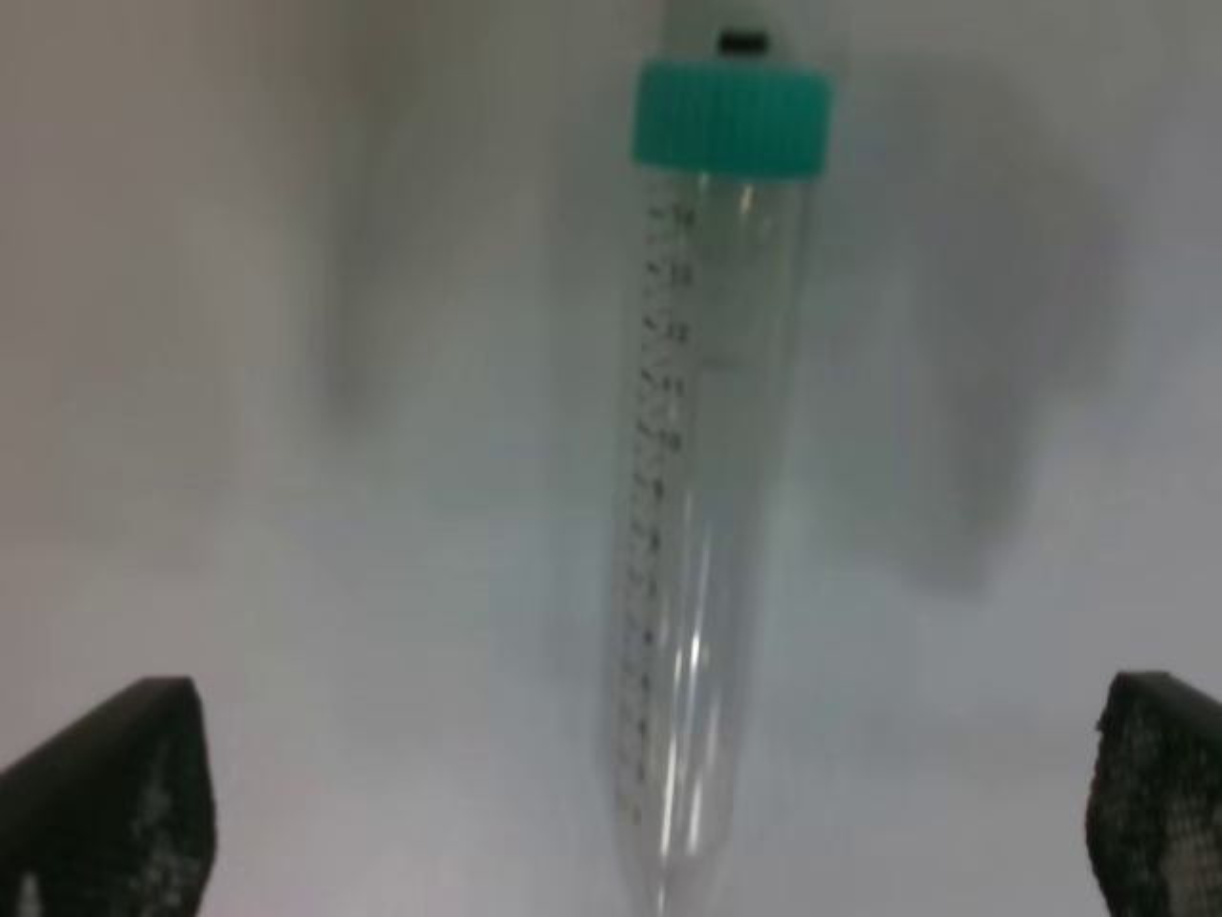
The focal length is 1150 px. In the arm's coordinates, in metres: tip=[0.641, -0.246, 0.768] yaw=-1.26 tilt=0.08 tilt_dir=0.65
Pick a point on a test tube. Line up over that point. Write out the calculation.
Test tube: at (709, 516)
Where the gripper would land: (647, 612)
Offset right in the image: about 0.008 m
Offset up in the image: about 0.013 m
Image right, in the arm's axes = (cos(yaw), sin(yaw)) = (cos(-1.26), sin(-1.26)) = (0.306, -0.952)
Image up, in the arm's axes = (-sin(yaw), cos(yaw)) = (0.952, 0.306)
Move = offset right * image right + offset up * image up = 0.008 * (0.306, -0.952) + 0.013 * (0.952, 0.306) = (0.015, -0.004) m
New position = tip + move = (0.641, -0.246) + (0.015, -0.004) = (0.656, -0.250) m
Distance to move = sqrt(0.015^2 + (-0.004)^2) = 0.016 m
Lined up to begin with (within 0.02 m)? 0.016 < 0.02, so yes
